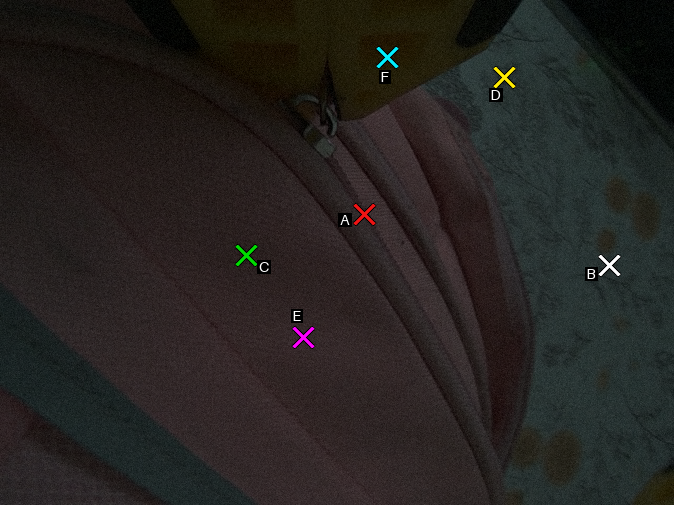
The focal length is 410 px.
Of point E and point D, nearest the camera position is point E.
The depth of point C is 2.8 inches.
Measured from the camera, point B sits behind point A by 9.1 inches.
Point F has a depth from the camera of 2.8 inches.
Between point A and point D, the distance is 9.3 inches.
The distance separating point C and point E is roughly 0.8 inches.
